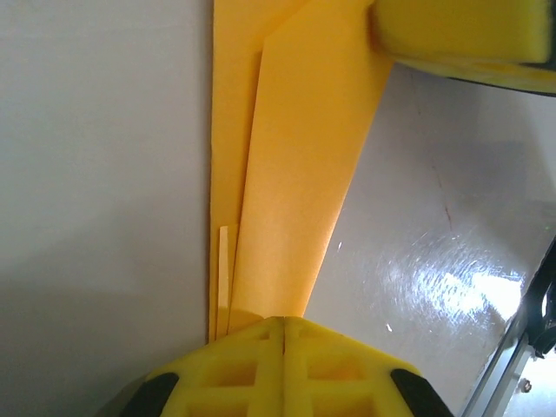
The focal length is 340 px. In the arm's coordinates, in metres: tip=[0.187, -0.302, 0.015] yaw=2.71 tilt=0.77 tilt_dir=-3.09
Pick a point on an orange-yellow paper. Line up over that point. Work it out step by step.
Orange-yellow paper: pixel (323, 77)
Going straight down, the gripper lands at: (276, 331)
Gap right in the picture ≈ 0.010 m
Gap up in the picture ≈ 0.069 m
Picture right, in the arm's axes = (cos(yaw), sin(yaw)) = (cos(2.71), sin(2.71)) = (-0.908, 0.418)
Picture up, in the arm's axes = (-sin(yaw), cos(yaw)) = (-0.418, -0.908)
Move = gap right × picture right + gap up × picture up = 0.010 × (-0.908, 0.418) + 0.069 × (-0.418, -0.908) = (-0.038, -0.058) m
Target = tip + move = (0.187, -0.302) + (-0.038, -0.058) = (0.149, -0.360) m
Length of the move = √((-0.038)² + (-0.058)²) = 0.069 m
Already lined up (within 0.02 m)? 0.069 ≥ 0.02, so no
